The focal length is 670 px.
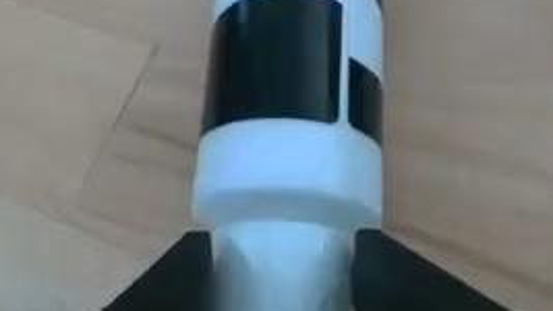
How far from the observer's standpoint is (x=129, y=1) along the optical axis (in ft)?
0.549

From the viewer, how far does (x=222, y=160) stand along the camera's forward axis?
0.114m

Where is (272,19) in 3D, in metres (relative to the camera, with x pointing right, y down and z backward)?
(-0.001, -0.024, -0.120)

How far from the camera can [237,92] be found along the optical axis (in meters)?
0.117

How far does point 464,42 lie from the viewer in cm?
15.5

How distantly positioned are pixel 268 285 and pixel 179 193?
46mm

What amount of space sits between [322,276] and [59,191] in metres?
0.070

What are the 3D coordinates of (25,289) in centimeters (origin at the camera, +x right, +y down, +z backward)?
(-5.3, 2.8, -13.9)

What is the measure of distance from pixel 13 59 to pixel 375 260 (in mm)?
111

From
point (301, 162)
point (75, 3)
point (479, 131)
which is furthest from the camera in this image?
point (75, 3)

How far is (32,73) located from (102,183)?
3.7cm

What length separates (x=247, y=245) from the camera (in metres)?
0.108

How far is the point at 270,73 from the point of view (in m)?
0.117

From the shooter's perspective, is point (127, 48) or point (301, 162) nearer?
point (301, 162)

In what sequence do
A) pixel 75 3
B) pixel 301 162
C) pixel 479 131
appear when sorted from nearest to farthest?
pixel 301 162 → pixel 479 131 → pixel 75 3

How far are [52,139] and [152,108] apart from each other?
24 millimetres

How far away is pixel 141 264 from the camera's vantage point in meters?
0.140

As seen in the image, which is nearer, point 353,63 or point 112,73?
point 353,63

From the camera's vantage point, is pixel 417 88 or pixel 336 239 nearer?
pixel 336 239

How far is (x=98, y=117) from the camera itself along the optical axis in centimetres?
15.5

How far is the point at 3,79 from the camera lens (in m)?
0.161

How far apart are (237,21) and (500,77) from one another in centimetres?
6.3

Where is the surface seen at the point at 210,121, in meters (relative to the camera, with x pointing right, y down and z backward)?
(-0.012, -0.006, -0.120)
